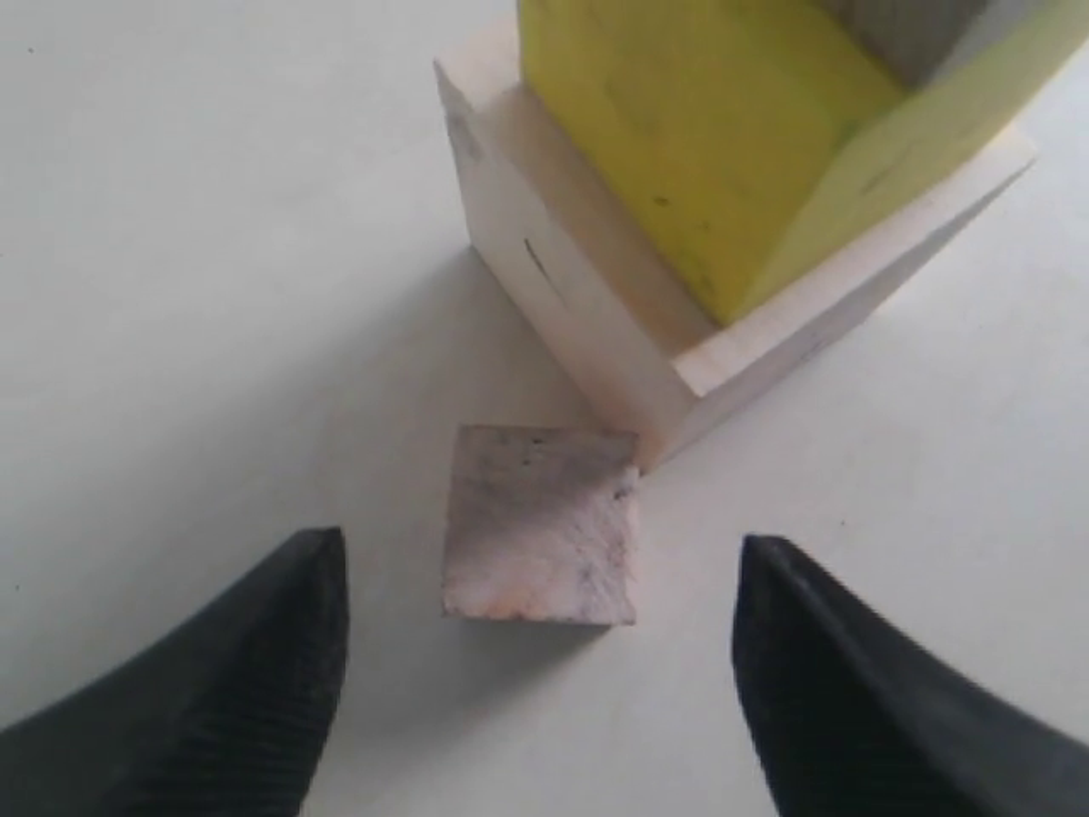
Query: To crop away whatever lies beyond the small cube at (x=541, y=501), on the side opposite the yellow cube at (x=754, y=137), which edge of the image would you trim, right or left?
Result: Left.
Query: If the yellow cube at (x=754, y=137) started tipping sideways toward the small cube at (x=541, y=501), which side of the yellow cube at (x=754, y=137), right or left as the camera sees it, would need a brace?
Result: Left.
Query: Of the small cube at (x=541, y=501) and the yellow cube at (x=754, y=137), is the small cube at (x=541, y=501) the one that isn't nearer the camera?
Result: Yes.
